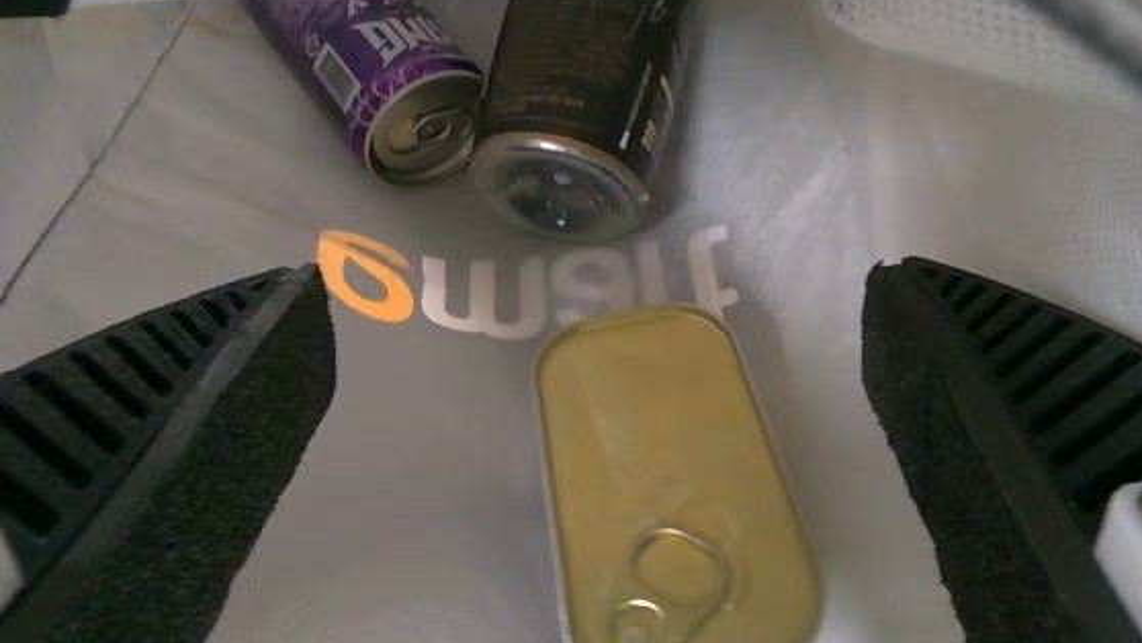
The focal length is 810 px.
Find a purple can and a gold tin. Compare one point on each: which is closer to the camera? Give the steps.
Purple can: pixel (369, 50), depth ≈ 26.9 cm
Gold tin: pixel (651, 459), depth ≈ 20.1 cm
Compare the depths: 20.1 < 26.9
Closer: gold tin
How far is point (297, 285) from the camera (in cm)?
10.7
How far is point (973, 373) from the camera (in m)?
0.087
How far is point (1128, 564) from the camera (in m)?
0.061
